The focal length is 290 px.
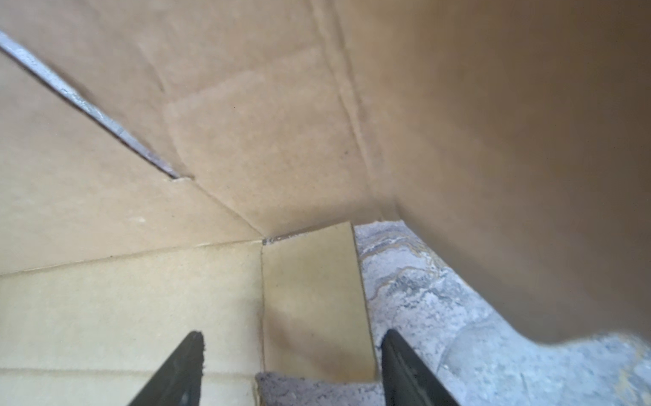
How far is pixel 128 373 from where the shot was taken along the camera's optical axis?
0.427ft

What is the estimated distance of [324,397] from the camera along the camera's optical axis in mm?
141

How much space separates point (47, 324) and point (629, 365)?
0.862 ft

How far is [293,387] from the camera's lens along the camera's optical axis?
14.5cm

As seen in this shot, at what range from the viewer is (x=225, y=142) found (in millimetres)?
73

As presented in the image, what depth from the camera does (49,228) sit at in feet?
0.348

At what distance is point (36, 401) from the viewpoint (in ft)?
0.449

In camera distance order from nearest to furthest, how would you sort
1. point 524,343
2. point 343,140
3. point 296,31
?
1. point 296,31
2. point 343,140
3. point 524,343

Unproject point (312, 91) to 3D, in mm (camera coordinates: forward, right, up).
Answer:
(61, -3, 23)

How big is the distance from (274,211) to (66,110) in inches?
2.77

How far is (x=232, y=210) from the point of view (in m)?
0.109

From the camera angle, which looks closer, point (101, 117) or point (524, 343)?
point (101, 117)

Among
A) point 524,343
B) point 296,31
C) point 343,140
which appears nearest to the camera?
point 296,31

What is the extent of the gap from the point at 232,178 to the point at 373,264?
0.086m

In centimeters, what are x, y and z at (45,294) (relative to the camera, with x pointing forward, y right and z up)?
(15.0, -16.1, -5.0)

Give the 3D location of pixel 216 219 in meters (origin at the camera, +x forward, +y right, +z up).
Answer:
(0.114, -0.045, -0.006)

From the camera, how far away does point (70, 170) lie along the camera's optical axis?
76 millimetres

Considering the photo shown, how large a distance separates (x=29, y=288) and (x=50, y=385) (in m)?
0.056

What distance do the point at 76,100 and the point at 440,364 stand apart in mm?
155

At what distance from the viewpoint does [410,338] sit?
138 millimetres

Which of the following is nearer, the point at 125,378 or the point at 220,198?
the point at 220,198

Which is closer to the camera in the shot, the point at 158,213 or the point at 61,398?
the point at 158,213

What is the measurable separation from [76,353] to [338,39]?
0.611 ft
